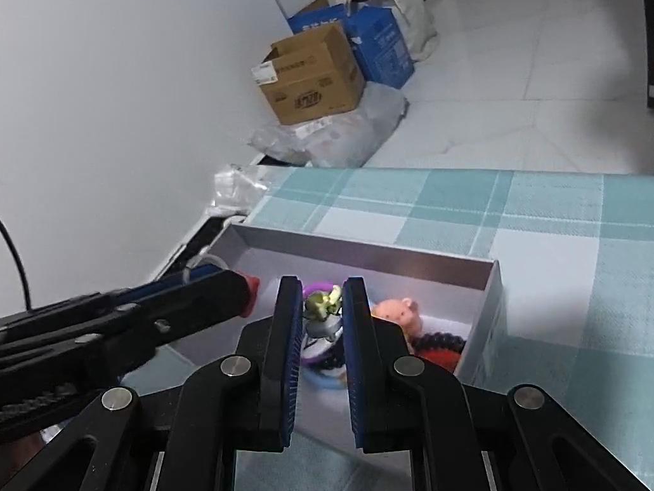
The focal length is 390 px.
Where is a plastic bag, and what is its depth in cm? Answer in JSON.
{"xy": [342, 140], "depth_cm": 104.6}
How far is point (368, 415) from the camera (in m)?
0.07
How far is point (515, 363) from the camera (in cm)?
16.8
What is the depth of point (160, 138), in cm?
98.4
